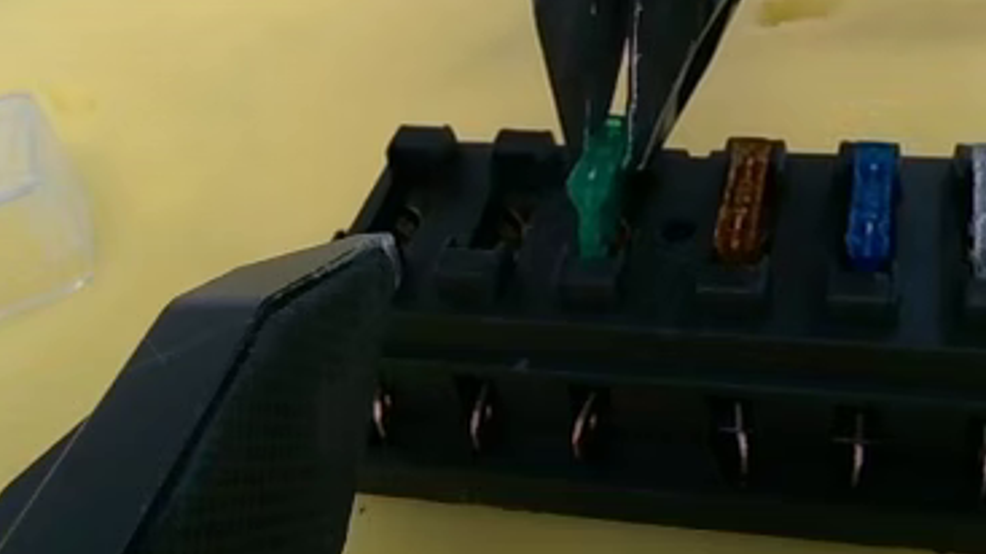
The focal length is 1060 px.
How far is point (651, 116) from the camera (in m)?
0.125
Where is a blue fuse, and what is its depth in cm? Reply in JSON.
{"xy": [871, 160], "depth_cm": 13.5}
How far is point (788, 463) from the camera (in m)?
0.129
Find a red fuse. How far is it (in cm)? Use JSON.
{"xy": [745, 205], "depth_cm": 13.1}
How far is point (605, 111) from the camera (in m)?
0.128
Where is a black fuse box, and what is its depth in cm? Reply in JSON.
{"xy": [804, 393], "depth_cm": 12.0}
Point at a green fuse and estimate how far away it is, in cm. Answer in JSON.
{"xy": [595, 184], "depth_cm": 12.8}
